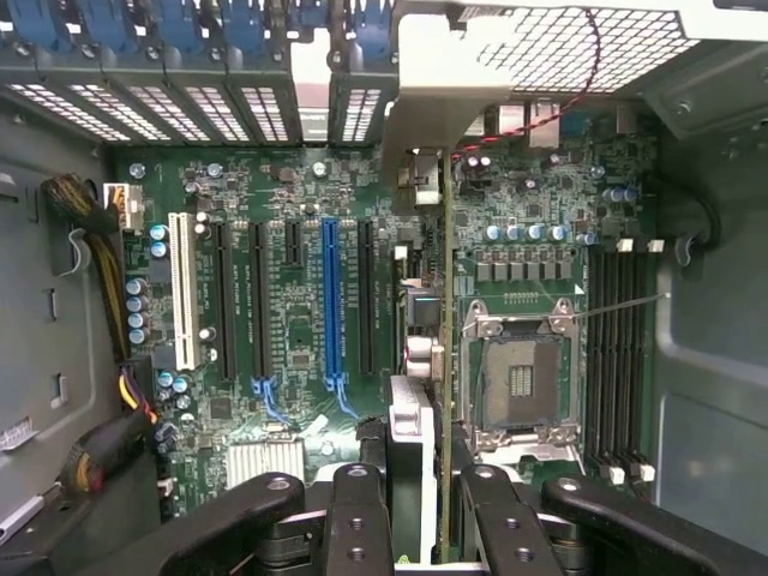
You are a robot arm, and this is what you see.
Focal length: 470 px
<question>Suppose a depth-based mist overlay is applied to the picture. Which of the gpu at (445, 312) or the bare CPU socket at (519, 373) would be hidden less by the mist?</question>
<answer>the gpu</answer>
<question>Suppose the bare CPU socket at (519, 373) were placed in the gpu at (445, 312)'s spot. Would it appear smaller in the camera image than it does now?</question>
<answer>no</answer>
<question>Starting from the middle of the photo, should the arm slide left or right to avoid the bare CPU socket at (519, 373)?</question>
<answer>left</answer>
